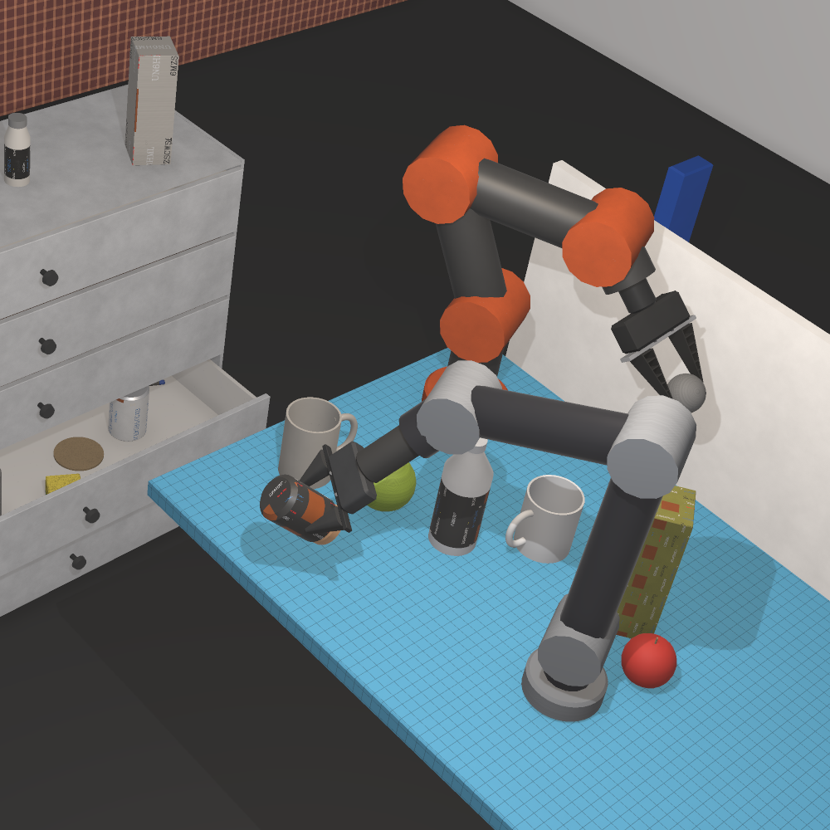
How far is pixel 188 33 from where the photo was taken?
4619 millimetres

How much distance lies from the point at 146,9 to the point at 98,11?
0.541 feet

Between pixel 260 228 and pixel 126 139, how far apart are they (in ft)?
3.95

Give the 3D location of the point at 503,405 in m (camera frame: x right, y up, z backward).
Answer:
(0.103, 0.011, -1.890)

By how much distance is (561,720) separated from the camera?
6.608 feet

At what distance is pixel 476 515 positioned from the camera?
2.18 metres

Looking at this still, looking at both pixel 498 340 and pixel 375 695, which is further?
pixel 498 340

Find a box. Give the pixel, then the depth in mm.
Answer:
(657,563), 2062 mm

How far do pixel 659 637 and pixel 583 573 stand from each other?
0.22m

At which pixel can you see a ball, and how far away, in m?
(688, 391), 2.266 m

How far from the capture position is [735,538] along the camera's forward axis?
234.0 centimetres

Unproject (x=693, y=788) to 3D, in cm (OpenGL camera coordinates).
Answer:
(33.7, -45.1, -197.2)

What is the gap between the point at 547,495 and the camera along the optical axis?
2259 mm

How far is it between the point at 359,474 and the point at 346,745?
1006 millimetres

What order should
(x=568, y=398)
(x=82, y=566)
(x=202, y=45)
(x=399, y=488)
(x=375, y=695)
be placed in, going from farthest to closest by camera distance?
(x=202, y=45), (x=82, y=566), (x=568, y=398), (x=399, y=488), (x=375, y=695)

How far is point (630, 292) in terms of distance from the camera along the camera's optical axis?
7.385 ft

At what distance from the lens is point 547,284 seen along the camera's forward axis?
261.9 centimetres

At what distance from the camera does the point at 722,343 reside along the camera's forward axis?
239.2 centimetres

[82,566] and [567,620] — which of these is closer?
[567,620]
